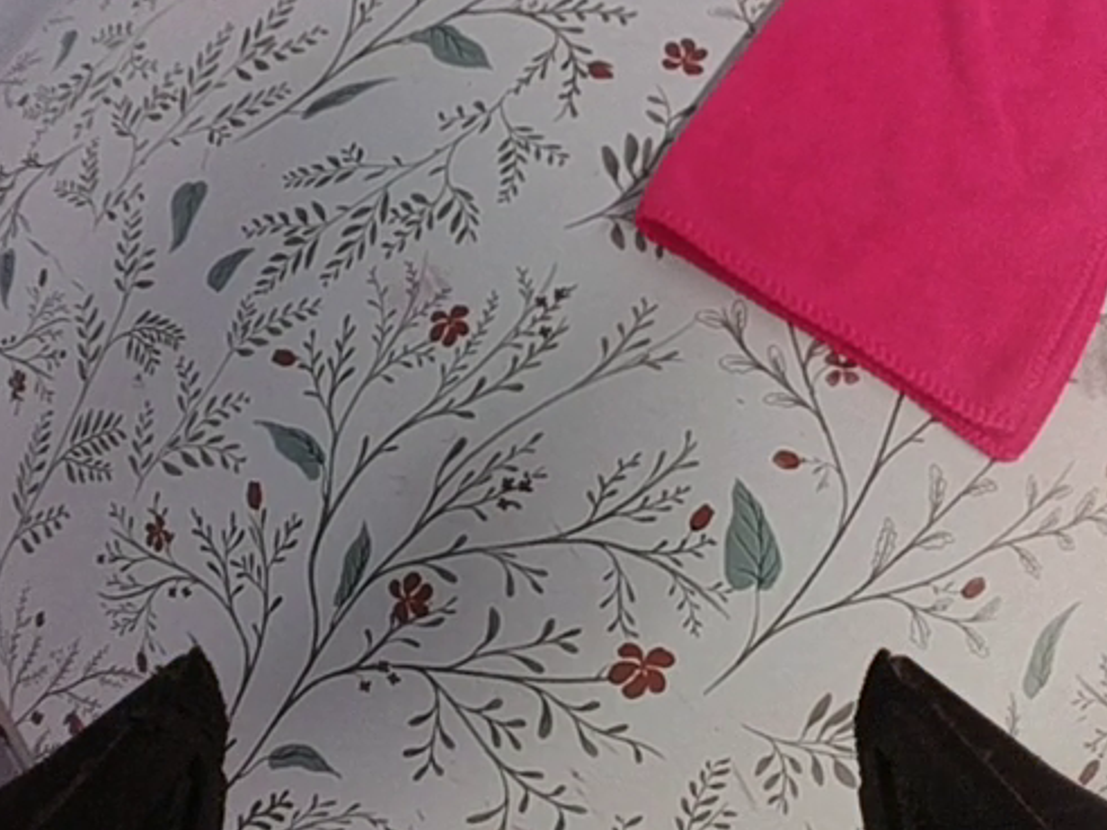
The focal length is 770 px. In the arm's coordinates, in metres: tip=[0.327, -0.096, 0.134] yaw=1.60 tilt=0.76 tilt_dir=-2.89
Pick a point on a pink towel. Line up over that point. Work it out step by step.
Pink towel: at (914, 172)
Going straight down, the gripper lands at: (634, 618)
Offset right in the image ≈ 0.099 m
Offset up in the image ≈ 0.135 m
Image right, in the arm's axes = (cos(yaw), sin(yaw)) = (cos(1.60), sin(1.60)) = (-0.029, 1.000)
Image up, in the arm's axes = (-sin(yaw), cos(yaw)) = (-1.000, -0.029)
Move = offset right · image right + offset up · image up = 0.099 · (-0.029, 1.000) + 0.135 · (-1.000, -0.029) = (-0.138, 0.095) m
New position = tip + move = (0.327, -0.096) + (-0.138, 0.095) = (0.189, -0.001) m
Length of the move = √((-0.138)² + 0.095²) = 0.168 m
Lined up before moving (within 0.02 m)? 0.168 ≥ 0.02, so no
